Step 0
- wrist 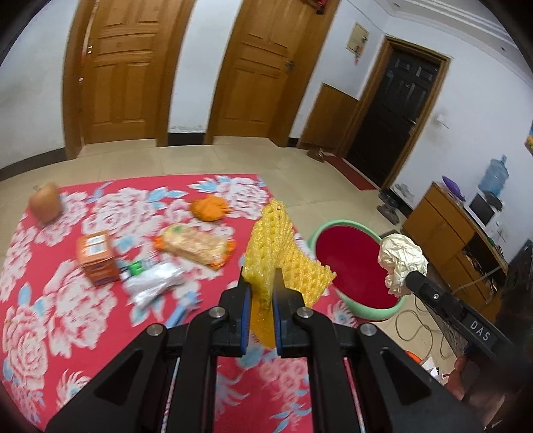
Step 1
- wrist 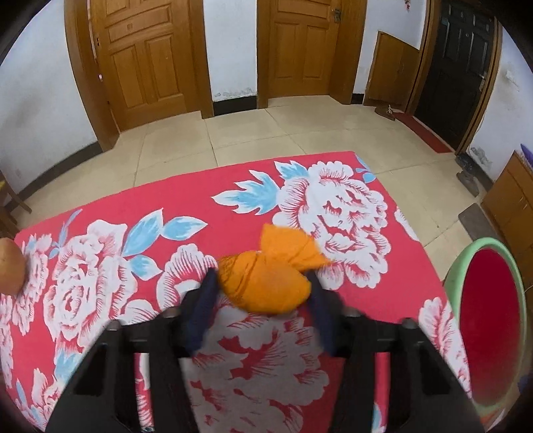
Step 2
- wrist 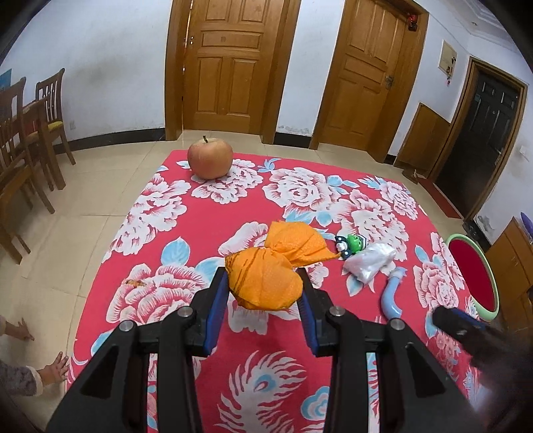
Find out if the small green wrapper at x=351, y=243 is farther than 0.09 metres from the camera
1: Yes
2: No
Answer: 1: Yes
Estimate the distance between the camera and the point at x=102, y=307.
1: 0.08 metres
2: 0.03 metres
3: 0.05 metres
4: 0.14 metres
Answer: 4: 0.14 metres
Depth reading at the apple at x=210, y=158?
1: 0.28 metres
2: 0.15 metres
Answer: 1: 0.28 metres
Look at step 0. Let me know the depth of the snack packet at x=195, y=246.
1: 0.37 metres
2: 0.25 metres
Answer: 2: 0.25 metres
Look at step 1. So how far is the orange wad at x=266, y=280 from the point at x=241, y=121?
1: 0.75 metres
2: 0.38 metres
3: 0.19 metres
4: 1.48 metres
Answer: 4: 1.48 metres
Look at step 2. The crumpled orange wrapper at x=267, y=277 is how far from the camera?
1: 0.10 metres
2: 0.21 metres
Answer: 1: 0.10 metres
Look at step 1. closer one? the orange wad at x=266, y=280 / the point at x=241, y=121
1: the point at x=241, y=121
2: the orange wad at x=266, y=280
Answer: 2: the orange wad at x=266, y=280
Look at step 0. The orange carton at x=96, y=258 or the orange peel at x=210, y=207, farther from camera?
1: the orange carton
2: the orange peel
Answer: 2: the orange peel
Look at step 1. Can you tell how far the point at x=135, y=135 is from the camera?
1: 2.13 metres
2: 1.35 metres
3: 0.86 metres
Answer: 2: 1.35 metres
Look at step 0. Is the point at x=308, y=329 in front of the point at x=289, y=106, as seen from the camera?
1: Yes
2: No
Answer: 1: Yes
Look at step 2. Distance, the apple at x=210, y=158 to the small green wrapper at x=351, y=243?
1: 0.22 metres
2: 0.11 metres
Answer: 1: 0.22 metres
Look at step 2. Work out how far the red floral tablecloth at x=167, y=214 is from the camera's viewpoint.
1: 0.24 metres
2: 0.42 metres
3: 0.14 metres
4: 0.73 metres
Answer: 1: 0.24 metres
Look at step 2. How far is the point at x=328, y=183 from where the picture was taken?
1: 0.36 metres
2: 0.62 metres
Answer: 1: 0.36 metres
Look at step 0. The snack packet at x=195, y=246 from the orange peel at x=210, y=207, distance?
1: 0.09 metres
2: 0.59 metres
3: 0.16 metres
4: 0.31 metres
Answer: 1: 0.09 metres
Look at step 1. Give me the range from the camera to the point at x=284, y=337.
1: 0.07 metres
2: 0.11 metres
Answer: 2: 0.11 metres
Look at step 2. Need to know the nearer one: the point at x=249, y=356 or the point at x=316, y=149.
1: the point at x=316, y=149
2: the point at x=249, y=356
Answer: 2: the point at x=249, y=356
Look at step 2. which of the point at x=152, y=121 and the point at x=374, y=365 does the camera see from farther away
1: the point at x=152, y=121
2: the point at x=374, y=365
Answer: 1: the point at x=152, y=121
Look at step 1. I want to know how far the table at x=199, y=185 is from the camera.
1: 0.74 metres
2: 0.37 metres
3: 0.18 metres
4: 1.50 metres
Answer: 3: 0.18 metres
